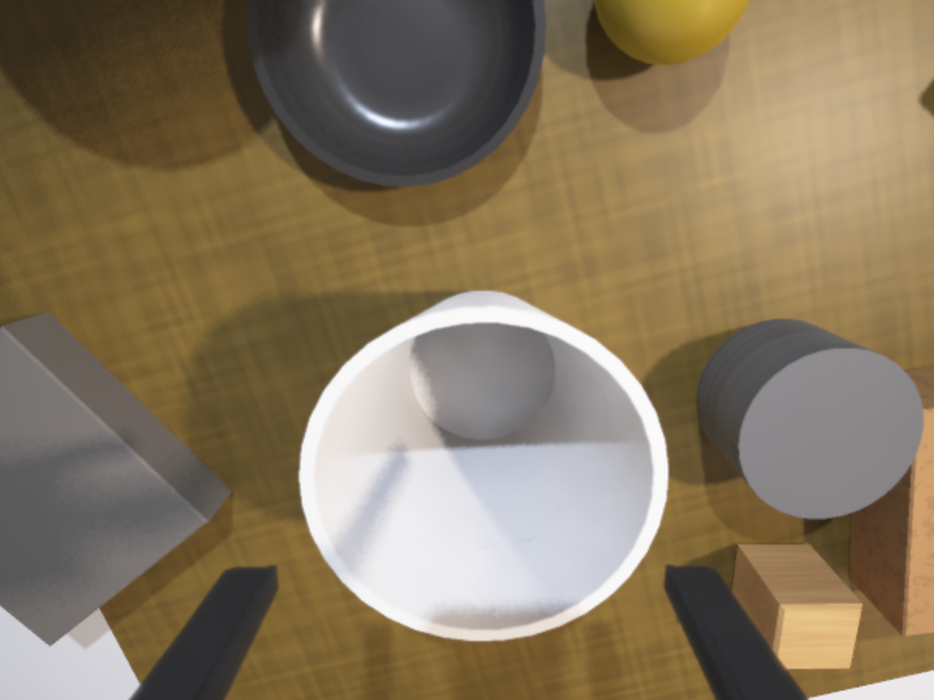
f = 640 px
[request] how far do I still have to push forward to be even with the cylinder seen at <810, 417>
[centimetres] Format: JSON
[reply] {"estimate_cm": 8.3}
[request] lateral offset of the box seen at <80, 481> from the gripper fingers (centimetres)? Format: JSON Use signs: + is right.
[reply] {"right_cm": -13.0}
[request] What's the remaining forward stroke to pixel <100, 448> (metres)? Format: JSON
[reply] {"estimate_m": 0.102}
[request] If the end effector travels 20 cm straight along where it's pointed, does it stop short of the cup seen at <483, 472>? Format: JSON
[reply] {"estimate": false}
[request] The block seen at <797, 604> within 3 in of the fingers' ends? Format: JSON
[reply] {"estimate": false}
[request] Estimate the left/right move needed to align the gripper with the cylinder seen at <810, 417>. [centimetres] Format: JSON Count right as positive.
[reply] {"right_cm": 10.0}
